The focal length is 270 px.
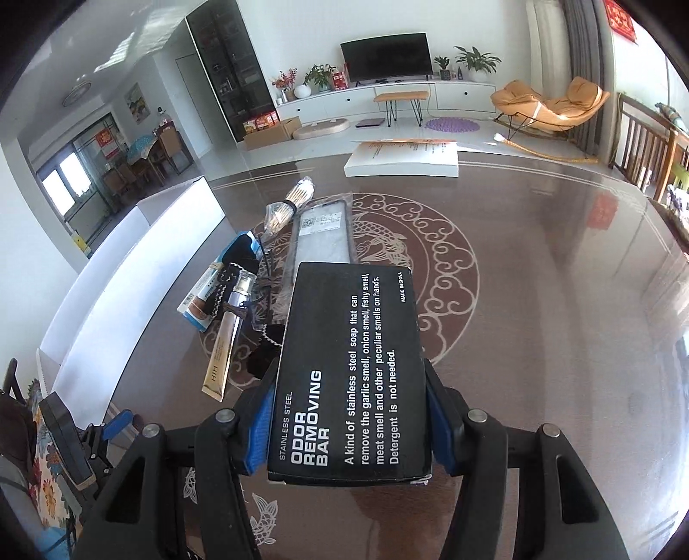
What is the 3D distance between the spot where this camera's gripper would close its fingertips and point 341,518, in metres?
0.135

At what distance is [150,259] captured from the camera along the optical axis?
33.7 centimetres

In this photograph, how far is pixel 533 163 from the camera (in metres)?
0.393

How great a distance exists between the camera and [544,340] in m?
0.197

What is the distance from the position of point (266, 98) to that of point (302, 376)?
3.559 metres

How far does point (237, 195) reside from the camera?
0.551 metres

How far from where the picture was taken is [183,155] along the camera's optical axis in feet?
11.236

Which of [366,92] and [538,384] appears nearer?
[538,384]

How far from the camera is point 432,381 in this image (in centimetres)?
9.3

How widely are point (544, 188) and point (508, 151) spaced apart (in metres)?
1.660

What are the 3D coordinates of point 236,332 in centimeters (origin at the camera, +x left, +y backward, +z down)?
(11.7, -25.9, 3.8)

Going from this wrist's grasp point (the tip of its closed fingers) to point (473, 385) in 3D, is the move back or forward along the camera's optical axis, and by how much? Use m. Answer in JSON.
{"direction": "forward", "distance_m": 0.065}

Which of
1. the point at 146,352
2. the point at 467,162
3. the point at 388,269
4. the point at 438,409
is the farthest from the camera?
the point at 467,162

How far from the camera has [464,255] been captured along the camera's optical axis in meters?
0.284

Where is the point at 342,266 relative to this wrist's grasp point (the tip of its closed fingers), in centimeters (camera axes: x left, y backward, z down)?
(0.4, 0.0, -5.1)

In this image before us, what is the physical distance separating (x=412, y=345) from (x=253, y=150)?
340.2 cm

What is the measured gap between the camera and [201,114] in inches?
132.39

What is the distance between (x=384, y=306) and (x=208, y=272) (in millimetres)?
276

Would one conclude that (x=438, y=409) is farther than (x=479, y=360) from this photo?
No

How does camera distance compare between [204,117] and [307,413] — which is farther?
[204,117]

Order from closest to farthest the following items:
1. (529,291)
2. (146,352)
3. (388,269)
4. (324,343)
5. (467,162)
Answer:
(324,343) → (388,269) → (529,291) → (146,352) → (467,162)

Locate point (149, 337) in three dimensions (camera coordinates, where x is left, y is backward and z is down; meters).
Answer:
(0.308, -0.323, 0.064)

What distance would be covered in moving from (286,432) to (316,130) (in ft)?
9.401

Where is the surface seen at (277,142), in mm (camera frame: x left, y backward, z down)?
(802, -2583, -1741)

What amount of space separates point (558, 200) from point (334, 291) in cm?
42.7

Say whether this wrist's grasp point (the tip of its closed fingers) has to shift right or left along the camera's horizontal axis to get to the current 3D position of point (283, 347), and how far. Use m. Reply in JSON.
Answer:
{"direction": "left", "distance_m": 0.027}

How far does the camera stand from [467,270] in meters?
0.270
